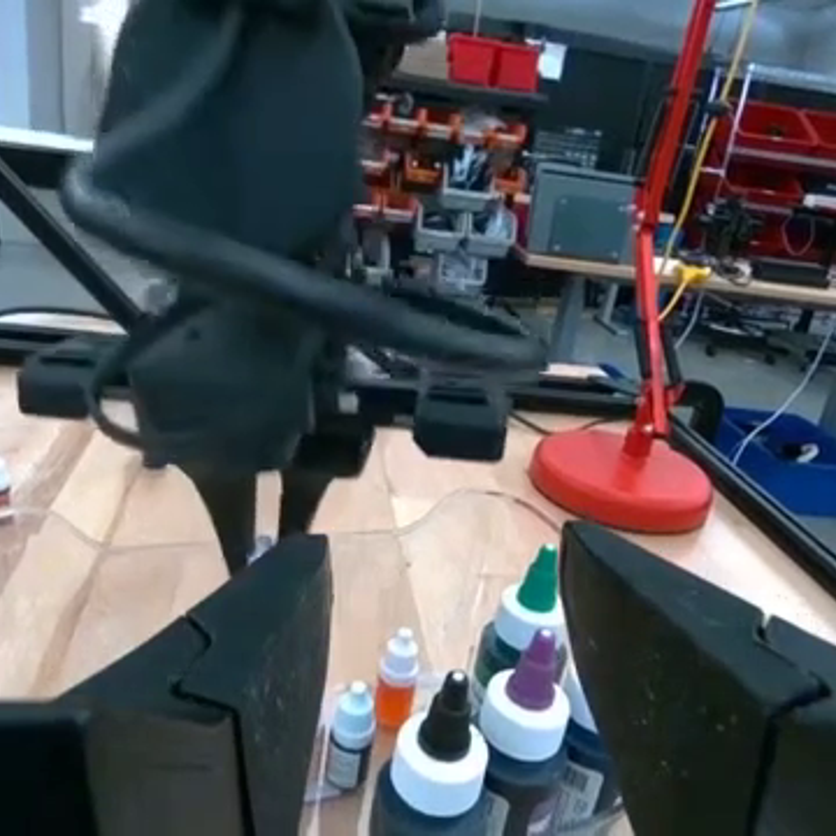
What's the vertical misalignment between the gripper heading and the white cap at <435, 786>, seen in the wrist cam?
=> down by 12.7 cm
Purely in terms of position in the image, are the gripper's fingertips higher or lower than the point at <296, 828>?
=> higher
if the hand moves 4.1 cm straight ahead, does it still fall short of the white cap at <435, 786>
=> yes
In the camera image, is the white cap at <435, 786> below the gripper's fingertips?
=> yes
